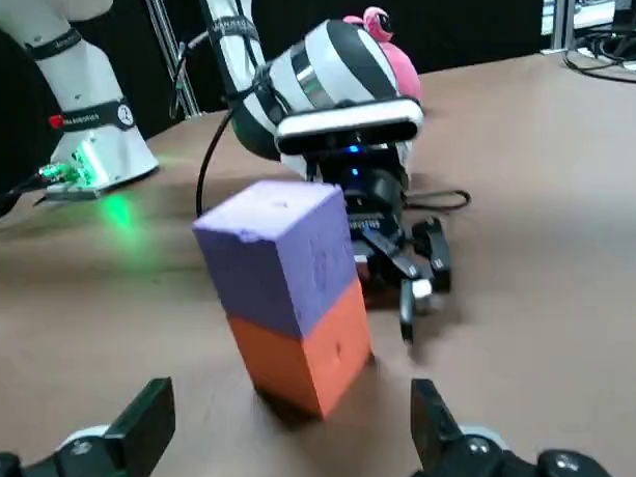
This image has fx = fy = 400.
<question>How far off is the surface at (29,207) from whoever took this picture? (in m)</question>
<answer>0.783 metres.</answer>
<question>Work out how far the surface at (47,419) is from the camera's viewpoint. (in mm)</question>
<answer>275 millimetres.</answer>
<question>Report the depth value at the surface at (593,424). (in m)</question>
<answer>0.198 metres.</answer>
